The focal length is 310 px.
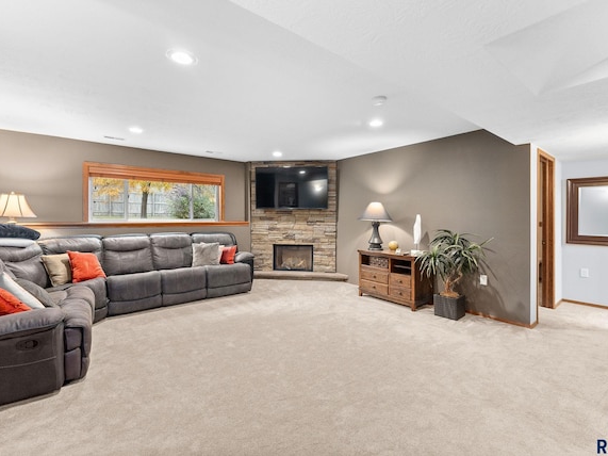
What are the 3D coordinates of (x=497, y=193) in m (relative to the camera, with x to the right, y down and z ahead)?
(2.34, -0.42, 3.72)

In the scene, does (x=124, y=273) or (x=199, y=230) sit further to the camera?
(x=199, y=230)

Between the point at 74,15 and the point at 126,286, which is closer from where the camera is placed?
the point at 74,15

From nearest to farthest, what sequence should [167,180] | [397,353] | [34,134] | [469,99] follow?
1. [469,99]
2. [397,353]
3. [34,134]
4. [167,180]

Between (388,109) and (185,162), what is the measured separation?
3780mm

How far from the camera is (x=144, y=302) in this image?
13.1 feet

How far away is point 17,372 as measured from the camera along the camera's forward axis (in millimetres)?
2023

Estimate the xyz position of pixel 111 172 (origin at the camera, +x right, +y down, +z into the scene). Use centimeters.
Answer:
(-297, -86, 476)

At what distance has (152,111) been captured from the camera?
3.26 meters

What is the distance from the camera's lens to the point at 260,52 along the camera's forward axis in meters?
2.06

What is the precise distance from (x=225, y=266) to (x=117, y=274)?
1.46 meters

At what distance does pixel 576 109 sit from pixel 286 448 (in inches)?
123

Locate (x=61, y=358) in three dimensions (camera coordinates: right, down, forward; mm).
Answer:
(-1740, 935, 2209)

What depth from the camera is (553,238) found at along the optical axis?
168 inches

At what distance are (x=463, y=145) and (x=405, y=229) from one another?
1.45 m

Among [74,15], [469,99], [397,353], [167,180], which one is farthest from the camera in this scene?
[167,180]

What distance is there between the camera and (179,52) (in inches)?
81.8

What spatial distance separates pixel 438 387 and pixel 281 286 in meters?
3.47

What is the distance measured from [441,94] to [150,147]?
4436 mm

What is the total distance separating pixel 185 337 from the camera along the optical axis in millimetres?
3135

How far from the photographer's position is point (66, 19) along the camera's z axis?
1749 mm

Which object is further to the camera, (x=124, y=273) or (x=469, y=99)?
(x=124, y=273)

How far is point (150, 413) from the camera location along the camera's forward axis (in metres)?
1.92
